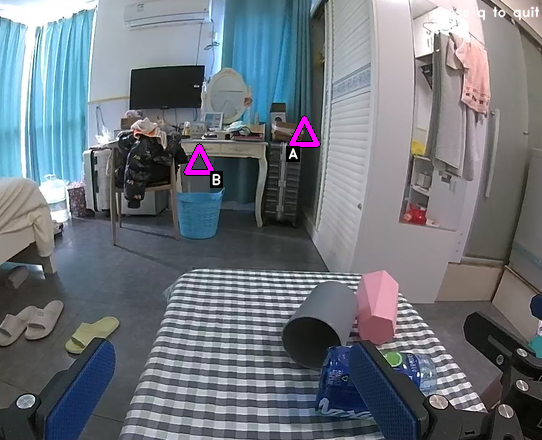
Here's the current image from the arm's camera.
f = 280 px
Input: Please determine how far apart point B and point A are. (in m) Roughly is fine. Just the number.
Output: 1.0
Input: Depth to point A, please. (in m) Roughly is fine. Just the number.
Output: 2.5
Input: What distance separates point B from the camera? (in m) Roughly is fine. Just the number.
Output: 2.5
